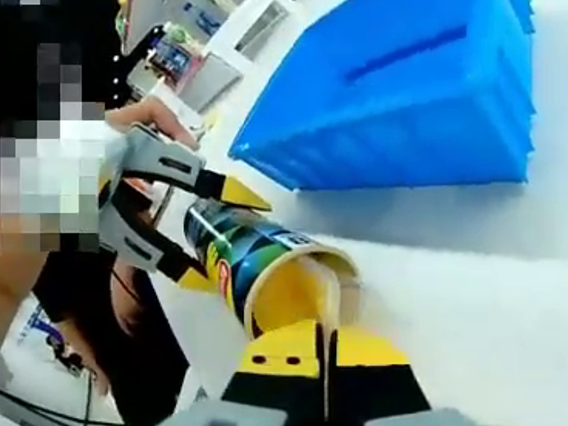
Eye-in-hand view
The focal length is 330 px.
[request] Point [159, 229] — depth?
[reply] About 82.6 centimeters.
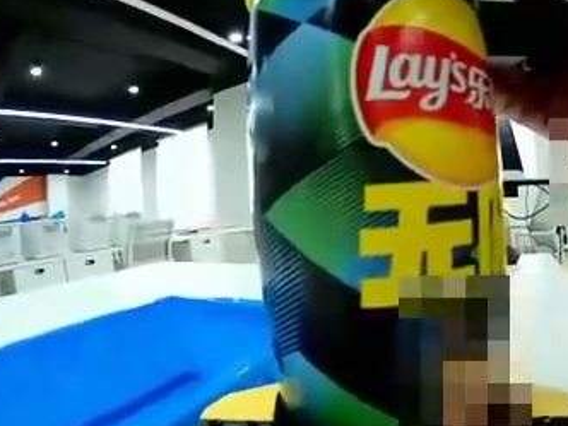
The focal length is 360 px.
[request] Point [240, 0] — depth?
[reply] About 291.5 centimeters.
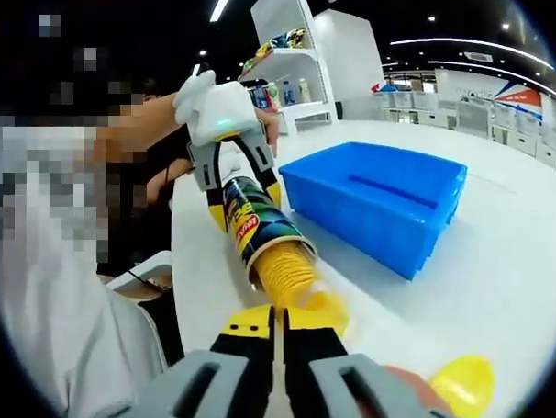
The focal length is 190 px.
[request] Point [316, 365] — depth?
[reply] About 4.9 centimeters.
